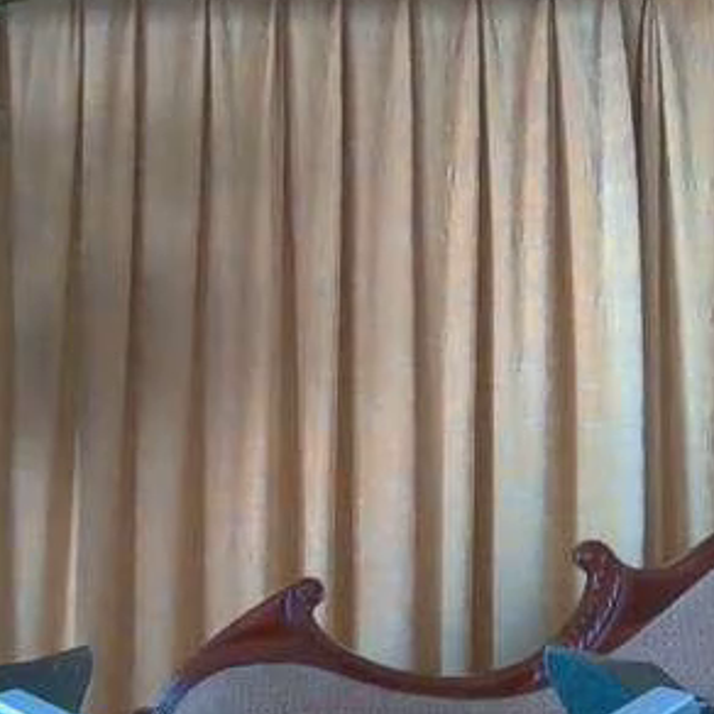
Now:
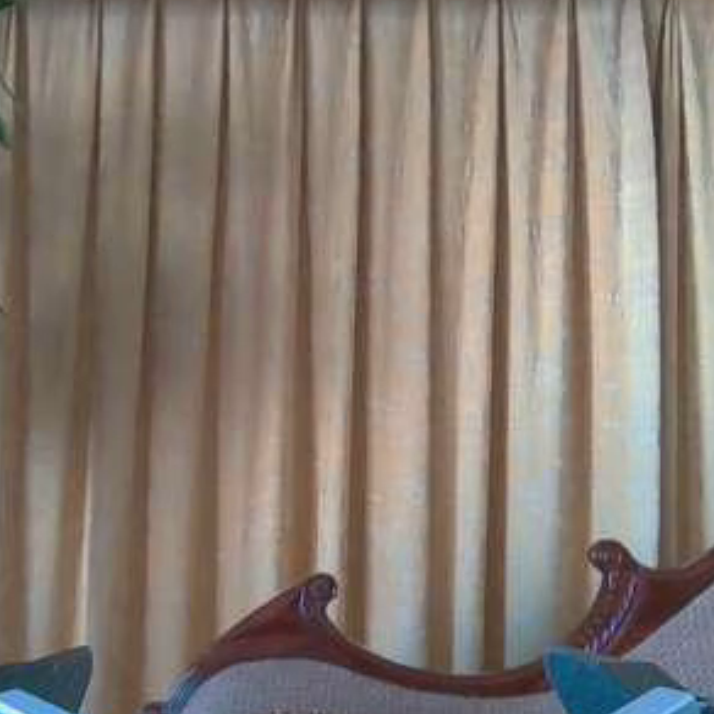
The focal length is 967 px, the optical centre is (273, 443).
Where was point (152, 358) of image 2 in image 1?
[138, 364]
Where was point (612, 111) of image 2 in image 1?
[592, 113]
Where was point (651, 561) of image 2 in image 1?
[636, 560]
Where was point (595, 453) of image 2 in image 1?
[579, 454]
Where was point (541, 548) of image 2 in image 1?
[527, 549]
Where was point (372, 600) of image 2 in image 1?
[360, 602]
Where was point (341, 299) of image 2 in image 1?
[325, 303]
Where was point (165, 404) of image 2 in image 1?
[150, 410]
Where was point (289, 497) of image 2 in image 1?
[276, 501]
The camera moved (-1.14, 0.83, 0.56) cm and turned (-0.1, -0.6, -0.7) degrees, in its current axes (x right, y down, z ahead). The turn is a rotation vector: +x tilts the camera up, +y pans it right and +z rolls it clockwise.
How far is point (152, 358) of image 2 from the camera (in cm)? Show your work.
In image 1: (138, 364)
Lens distortion: small
With the camera's turn undone = (138, 364) rotated by (0.1, 0.6, 0.7) degrees = (149, 361)
Parallax in x = 149 - 152 = -3 px, too small to triangulate
Estimated depth ≈ 245.6 cm
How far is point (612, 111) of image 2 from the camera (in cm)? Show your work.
In image 1: (592, 113)
Lens distortion: small
With the camera's turn undone = (592, 113) rotated by (0.1, 0.6, 0.7) degrees = (608, 114)
Parallax in x = 608 - 612 = -4 px, too small to triangulate
Estimated depth ≈ 240.0 cm
